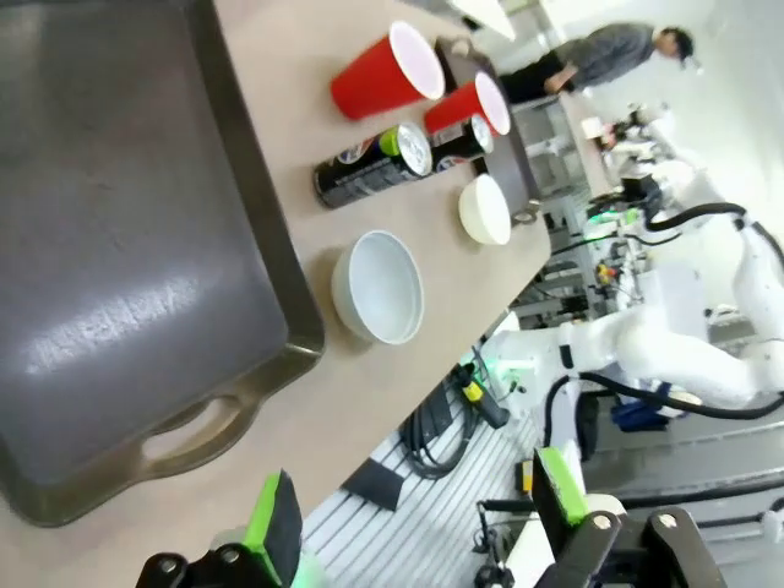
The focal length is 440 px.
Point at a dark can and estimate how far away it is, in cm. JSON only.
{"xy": [393, 158], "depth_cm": 37.4}
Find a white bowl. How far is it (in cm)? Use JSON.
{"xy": [376, 282], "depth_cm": 47.0}
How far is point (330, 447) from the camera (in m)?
0.389
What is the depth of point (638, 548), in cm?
7.6
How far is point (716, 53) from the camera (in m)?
2.796
